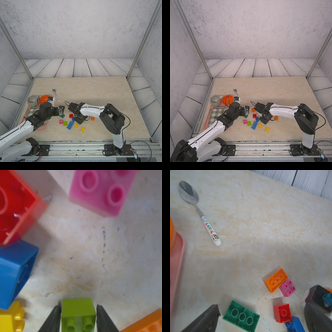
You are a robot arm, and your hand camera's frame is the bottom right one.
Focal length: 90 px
Report the depth value at the long green brick at x=241, y=316.
Options: 0.175 m | 0.077 m | 0.265 m | 0.116 m
0.175 m

Report the depth value at the pink brick at x=287, y=287.
Options: 0.110 m | 0.229 m
0.229 m

Would the pink brick at x=287, y=287 make it through a 0.02 m-wide passage?
Options: Yes | No
No

